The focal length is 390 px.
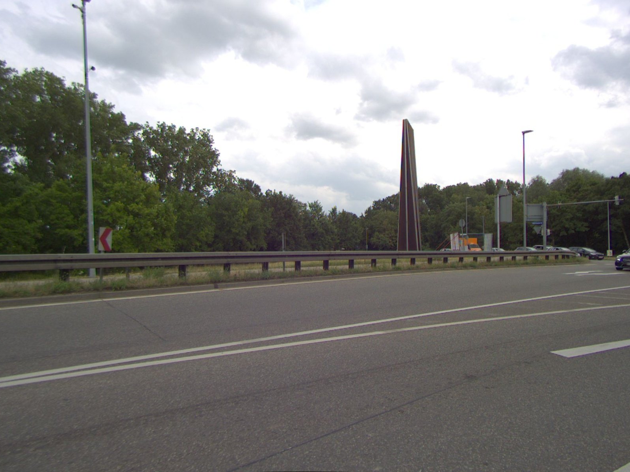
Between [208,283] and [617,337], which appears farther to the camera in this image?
[208,283]

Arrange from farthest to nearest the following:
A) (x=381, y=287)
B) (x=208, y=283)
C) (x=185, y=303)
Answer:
(x=381, y=287) → (x=208, y=283) → (x=185, y=303)

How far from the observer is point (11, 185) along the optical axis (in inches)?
1412

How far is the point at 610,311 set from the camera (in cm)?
802

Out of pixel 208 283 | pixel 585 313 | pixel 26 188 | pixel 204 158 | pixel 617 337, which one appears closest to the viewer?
pixel 617 337

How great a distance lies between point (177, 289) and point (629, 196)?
243 feet

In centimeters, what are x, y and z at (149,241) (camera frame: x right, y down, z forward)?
(-2045, 64, 4747)

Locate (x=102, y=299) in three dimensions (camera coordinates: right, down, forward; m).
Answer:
(-4.01, 1.14, 7.21)

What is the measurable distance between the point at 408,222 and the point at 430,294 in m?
27.2

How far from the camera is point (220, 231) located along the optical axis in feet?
217

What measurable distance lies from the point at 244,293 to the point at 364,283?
4.03 m

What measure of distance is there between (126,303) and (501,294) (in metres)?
8.76

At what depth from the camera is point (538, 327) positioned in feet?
20.6

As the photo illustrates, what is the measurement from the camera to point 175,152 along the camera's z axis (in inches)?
3115

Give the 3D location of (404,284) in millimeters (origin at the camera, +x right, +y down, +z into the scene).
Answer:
(2561, 1335, 11149)

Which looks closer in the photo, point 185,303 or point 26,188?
point 185,303

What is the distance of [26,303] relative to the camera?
651 centimetres

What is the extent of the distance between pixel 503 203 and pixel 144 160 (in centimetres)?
7373

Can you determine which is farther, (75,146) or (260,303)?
(75,146)

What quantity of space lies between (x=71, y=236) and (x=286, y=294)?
47341mm

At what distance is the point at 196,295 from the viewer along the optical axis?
8042 millimetres

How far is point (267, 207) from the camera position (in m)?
79.0

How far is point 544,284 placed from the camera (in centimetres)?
1265
